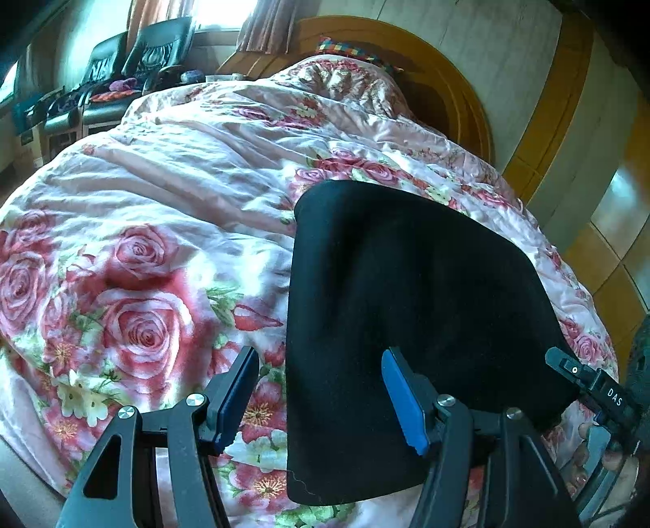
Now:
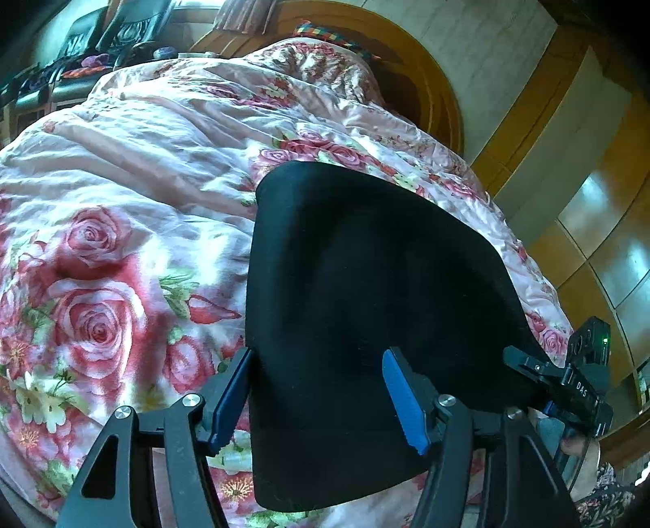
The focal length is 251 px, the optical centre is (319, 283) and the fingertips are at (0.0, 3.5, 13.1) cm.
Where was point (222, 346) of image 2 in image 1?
[265, 351]
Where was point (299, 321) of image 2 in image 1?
[331, 327]
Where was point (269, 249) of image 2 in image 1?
[305, 263]
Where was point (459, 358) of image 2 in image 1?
[489, 362]
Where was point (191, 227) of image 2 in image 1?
[235, 244]
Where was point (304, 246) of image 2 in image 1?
[340, 259]
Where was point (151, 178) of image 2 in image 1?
[194, 199]
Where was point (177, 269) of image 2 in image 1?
[223, 281]
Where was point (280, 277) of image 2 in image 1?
[315, 288]
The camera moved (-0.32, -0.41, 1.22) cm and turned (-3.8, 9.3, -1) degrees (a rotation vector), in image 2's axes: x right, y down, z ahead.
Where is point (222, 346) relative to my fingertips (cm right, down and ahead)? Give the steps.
In image 1: (265, 351)
Lens distortion: too large to triangulate
Depth by eye ≈ 13.4 cm
Right of the camera ≈ -5.6 cm
Down from the camera ≈ 3.6 cm
From the fingertips = (right, down, depth) - fingertips = (-5.6, 3.6, 13.4) - (0.0, 3.5, 13.1) = (-5.6, 0.1, 0.3) cm
Would the fingertips close on that exact spot? no
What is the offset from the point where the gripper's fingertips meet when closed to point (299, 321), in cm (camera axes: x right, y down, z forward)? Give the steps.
In image 1: (331, 327)
Lens distortion: too large to triangulate
Depth by eye ≈ 12.4 cm
Right of the camera = (x - centre x) * depth / focal length = (299 - 319) * 12.4 / 251 = -1.0 cm
Down from the camera = (y - centre y) * depth / focal length = (321 - 283) * 12.4 / 251 = 1.9 cm
From the fingertips = (right, down, depth) - fingertips = (-1.0, 1.9, 12.4) - (0.0, 3.5, 13.1) = (-1.0, -1.6, -0.7) cm
Would the fingertips close on that exact spot? maybe
